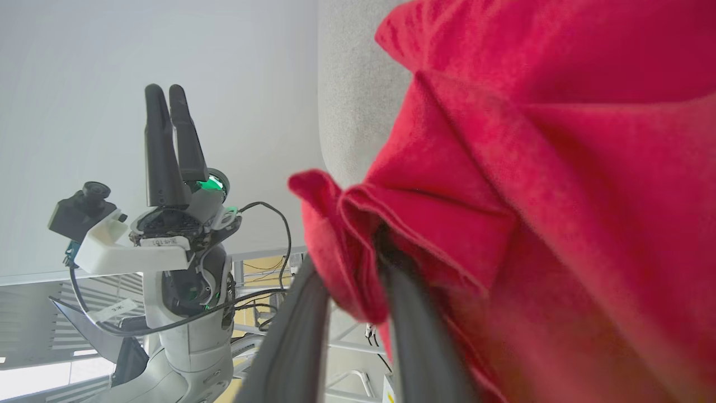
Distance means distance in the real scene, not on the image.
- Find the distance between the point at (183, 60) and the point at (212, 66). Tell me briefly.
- Best guess: 5.3 centimeters.
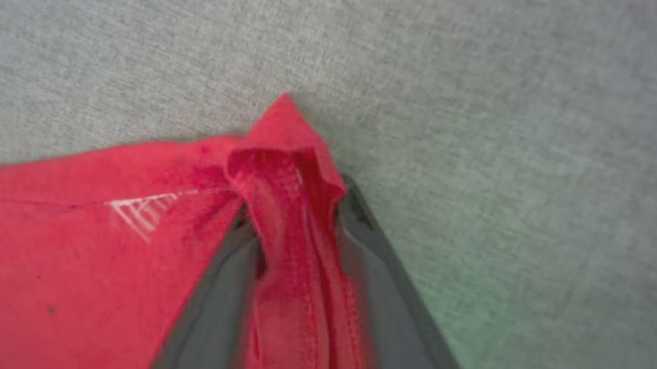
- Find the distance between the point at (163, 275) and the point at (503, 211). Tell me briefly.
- Best guess: 10.0 centimeters.
